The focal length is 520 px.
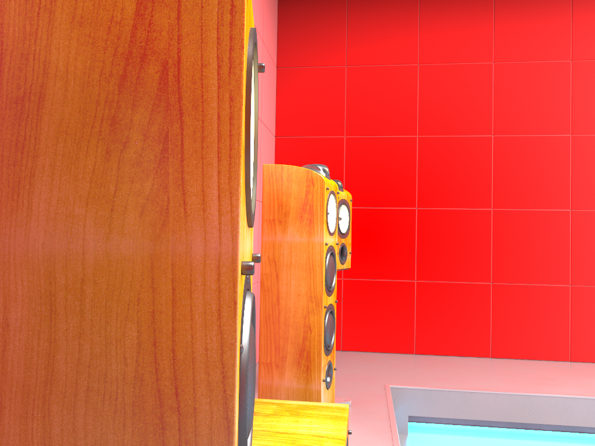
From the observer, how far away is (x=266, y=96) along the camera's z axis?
3340mm

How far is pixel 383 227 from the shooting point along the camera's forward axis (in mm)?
3570

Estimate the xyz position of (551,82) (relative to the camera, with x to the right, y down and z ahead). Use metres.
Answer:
(1.70, -0.94, 3.45)

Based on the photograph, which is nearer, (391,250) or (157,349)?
(157,349)

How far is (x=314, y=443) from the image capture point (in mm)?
1063

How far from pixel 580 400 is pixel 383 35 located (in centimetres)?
257

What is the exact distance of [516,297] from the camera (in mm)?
3441

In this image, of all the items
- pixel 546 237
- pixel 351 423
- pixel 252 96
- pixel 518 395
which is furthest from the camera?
pixel 546 237

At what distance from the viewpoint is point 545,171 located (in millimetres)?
3441

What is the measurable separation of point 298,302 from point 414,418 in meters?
1.57

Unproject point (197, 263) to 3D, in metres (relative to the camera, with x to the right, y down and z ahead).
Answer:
(-0.06, 0.03, 0.33)

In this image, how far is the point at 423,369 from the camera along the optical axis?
311 centimetres

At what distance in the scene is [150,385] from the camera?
12.8 inches

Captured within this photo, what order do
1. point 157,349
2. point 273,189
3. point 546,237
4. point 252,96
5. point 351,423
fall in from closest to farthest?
1. point 157,349
2. point 252,96
3. point 273,189
4. point 351,423
5. point 546,237

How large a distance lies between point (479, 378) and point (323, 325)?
1601 mm

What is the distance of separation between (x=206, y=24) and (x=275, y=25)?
3517 mm

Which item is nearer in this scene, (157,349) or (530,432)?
(157,349)

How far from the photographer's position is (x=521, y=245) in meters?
3.45

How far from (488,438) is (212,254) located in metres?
2.82

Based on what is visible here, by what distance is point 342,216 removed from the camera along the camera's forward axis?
2407mm

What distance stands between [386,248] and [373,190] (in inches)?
16.4

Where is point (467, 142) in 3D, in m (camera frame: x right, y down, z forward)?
(1.16, -0.55, 3.51)

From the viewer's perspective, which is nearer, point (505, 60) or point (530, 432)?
point (530, 432)
